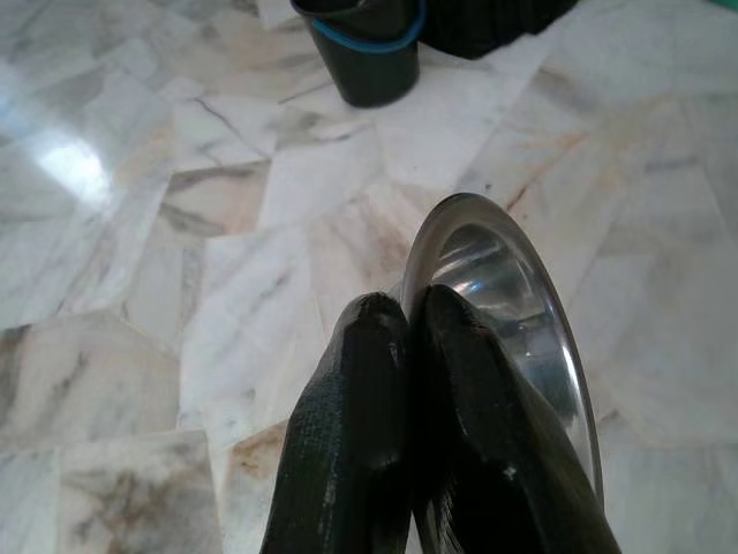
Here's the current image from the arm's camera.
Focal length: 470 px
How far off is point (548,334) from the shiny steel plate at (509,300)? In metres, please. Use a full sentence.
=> A straight line from the shiny steel plate at (509,300) to point (548,334) would be 0.023 metres long.
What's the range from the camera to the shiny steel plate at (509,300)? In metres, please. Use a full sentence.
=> Looking through the camera, the shiny steel plate at (509,300) is about 0.180 metres away.
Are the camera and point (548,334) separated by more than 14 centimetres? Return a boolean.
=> true
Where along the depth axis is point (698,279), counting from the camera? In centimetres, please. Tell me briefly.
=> Point (698,279) is at a depth of 84.1 centimetres.
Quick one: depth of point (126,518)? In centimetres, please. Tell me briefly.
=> In camera coordinates, point (126,518) has a depth of 83.6 centimetres.
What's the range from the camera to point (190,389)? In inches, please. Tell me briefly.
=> In camera coordinates, point (190,389) has a depth of 36.4 inches.
